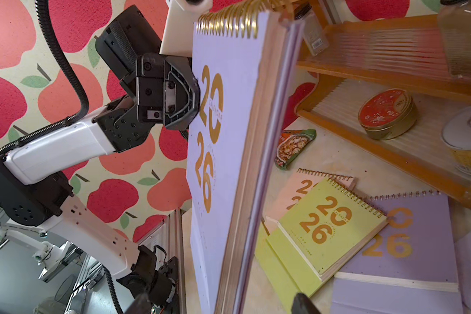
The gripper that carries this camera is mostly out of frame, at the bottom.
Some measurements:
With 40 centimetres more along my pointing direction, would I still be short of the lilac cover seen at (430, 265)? no
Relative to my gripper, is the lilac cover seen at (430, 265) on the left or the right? right
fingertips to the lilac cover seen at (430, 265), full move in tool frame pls right: 27.4 centimetres, down: 16.3 centimetres, forward: 17.7 centimetres
